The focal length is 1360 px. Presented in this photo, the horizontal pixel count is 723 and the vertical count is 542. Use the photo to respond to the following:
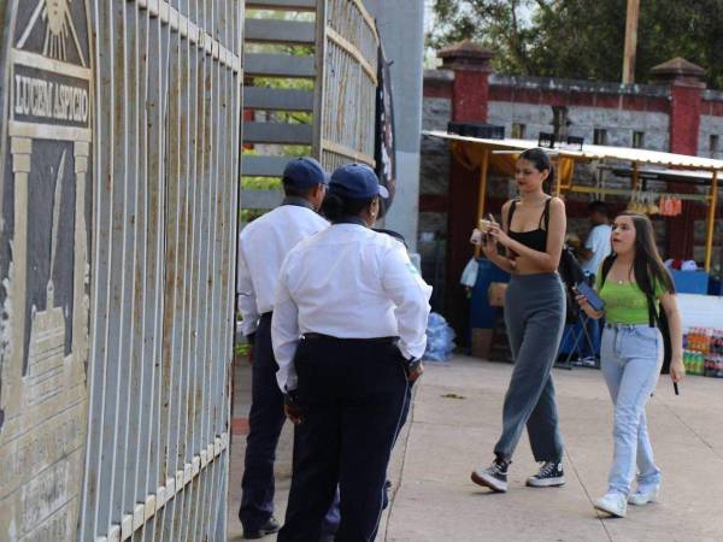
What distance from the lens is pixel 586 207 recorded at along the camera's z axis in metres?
17.8

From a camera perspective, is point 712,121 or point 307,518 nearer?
point 307,518

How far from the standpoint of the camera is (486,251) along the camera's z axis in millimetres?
7832

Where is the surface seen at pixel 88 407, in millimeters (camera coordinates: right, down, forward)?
(-716, 359, 3566)

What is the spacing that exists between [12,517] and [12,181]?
756 millimetres

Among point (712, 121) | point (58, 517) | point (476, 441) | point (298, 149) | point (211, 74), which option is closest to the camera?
point (58, 517)

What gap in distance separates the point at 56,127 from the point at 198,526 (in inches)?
99.2

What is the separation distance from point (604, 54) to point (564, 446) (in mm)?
25188

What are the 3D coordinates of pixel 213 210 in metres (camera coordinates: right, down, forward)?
(-0.56, -0.23, 5.20)

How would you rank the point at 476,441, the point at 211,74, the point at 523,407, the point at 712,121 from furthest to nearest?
the point at 712,121 → the point at 476,441 → the point at 523,407 → the point at 211,74

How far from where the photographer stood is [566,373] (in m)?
14.3

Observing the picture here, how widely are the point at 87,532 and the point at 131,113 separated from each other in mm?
1178

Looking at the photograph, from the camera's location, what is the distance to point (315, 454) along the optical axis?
5527 millimetres

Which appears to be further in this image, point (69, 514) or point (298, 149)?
point (298, 149)

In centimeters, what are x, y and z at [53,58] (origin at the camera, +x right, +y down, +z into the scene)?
(-70, -49, 310)

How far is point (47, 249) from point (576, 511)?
16.0ft

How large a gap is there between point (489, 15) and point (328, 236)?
32363mm

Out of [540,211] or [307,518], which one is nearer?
[307,518]

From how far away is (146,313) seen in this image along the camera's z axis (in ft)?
14.0

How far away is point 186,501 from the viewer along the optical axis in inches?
197

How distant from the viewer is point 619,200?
1775 centimetres

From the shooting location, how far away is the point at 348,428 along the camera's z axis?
5.39m

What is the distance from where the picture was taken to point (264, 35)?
10219mm
